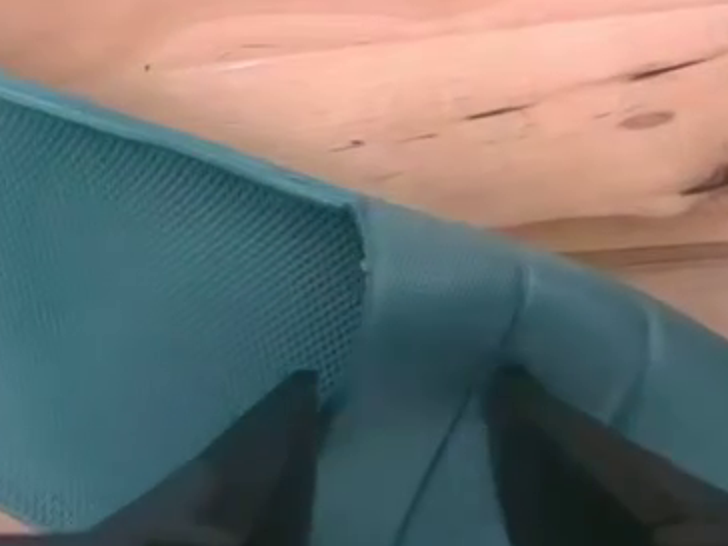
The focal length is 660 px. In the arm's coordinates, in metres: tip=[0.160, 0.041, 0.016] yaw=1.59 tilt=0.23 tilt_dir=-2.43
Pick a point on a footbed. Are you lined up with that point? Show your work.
Footbed: at (413, 367)
Spot straight below the gripper: (413, 386)
Gap right in the image ≈ 0.000 m
Gap up in the image ≈ 0.003 m
Image right, in the arm's axes = (cos(yaw), sin(yaw)) = (cos(1.59), sin(1.59)) = (-0.019, 1.000)
Image up, in the arm's axes = (-sin(yaw), cos(yaw)) = (-1.000, -0.019)
Move = gap right × image right + gap up × image up = 0.000 × (-0.019, 1.000) + 0.003 × (-1.000, -0.019) = (-0.003, 0.000) m
Goal = tip + move = (0.160, 0.041) + (-0.003, 0.000) = (0.157, 0.041) m
Distance to move = √((-0.003)² + 0.000²) = 0.003 m
Lined up (within 0.02 m)? 0.003 < 0.02, so yes
